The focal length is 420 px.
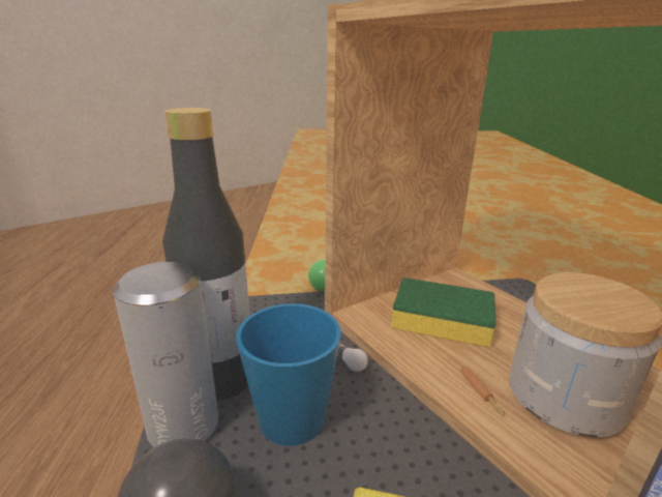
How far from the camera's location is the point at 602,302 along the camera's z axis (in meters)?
0.300

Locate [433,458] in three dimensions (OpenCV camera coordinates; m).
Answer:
(0.075, 0.153, 0.308)

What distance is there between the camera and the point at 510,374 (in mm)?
353

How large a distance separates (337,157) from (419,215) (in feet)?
0.460

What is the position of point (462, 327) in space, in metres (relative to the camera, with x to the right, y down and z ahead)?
(0.127, 0.076, 0.405)

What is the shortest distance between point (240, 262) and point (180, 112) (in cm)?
11.5

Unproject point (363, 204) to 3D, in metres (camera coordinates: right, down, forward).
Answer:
(0.033, -0.045, 0.427)

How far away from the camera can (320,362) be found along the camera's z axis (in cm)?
27.9

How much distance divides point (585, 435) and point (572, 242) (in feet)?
1.449

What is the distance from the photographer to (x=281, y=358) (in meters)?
0.346

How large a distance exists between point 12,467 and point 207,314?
113.5 cm

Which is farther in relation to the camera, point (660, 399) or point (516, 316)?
point (516, 316)

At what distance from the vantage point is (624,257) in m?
0.625

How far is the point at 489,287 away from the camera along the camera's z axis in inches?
20.17

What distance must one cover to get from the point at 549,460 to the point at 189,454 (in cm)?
24.1

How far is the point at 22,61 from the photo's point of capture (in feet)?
7.325

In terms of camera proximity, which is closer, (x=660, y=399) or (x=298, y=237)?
(x=660, y=399)

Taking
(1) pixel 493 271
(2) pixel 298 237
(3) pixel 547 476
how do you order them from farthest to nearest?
(2) pixel 298 237
(1) pixel 493 271
(3) pixel 547 476

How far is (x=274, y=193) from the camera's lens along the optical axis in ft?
2.910

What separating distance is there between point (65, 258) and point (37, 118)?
86.7 cm

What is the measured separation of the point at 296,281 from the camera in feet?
1.790

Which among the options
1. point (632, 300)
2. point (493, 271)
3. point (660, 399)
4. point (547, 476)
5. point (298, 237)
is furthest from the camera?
point (298, 237)
